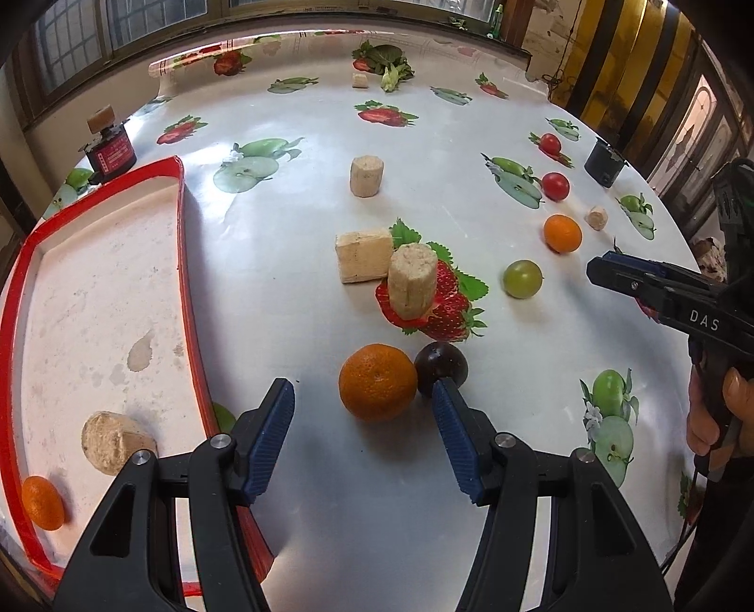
Exchanging the orange at (378, 377) with the green grape at (522, 277), does the green grape at (522, 277) travel toward the image's left or right side?
=> left
If the orange at (378, 377) tows the green grape at (522, 277) behind it, which way is the pair heading in the image, left or right?
=> left
